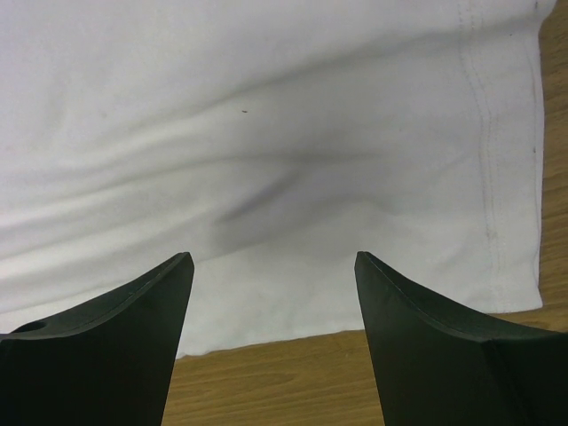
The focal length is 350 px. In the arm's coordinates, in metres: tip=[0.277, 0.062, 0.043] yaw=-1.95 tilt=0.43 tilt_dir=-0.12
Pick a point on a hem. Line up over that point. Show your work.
Hem: at (493, 177)
Spot straight below the gripper: (281, 226)
Error right in the picture ≈ 0.096 m
Error up in the picture ≈ 0.029 m
Picture right, in the arm's axes = (cos(yaw), sin(yaw)) = (cos(-1.95), sin(-1.95)) = (-0.370, -0.929)
Picture up, in the arm's axes = (-sin(yaw), cos(yaw)) = (0.929, -0.370)
Move = error right * picture right + error up * picture up = 0.096 * (-0.370, -0.929) + 0.029 * (0.929, -0.370) = (-0.009, -0.100) m
New position = tip + move = (0.277, 0.062) + (-0.009, -0.100) = (0.268, -0.038) m
Length of the move = sqrt((-0.009)^2 + (-0.100)^2) = 0.100 m
Lined up to begin with (within 0.02 m)? 0.100 >= 0.02, so no
